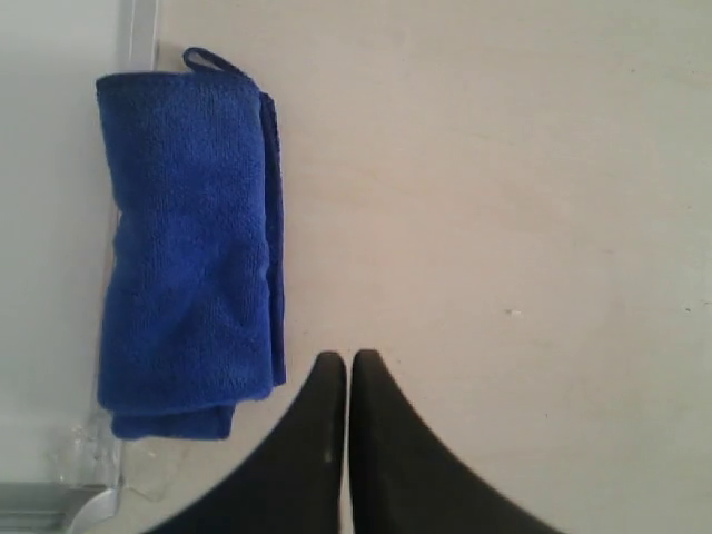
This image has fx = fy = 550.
Between the spot at (502, 417) and the spot at (185, 326), the nearer to the camera turns out to be the spot at (185, 326).
Between the spot at (698, 91) and the spot at (135, 307), the nearer to the camera turns out to be the spot at (135, 307).
Between the spot at (149, 130) and the spot at (577, 228), the nearer to the camera turns out to be the spot at (149, 130).
In the real scene, the spot at (545, 213) and the spot at (185, 326) are separated by 7.5 inches, point to point.
The distance separating the spot at (502, 417) and the spot at (149, 130) is roughly 8.8 inches.
The spot at (545, 213) sits 11.5 inches from the camera.
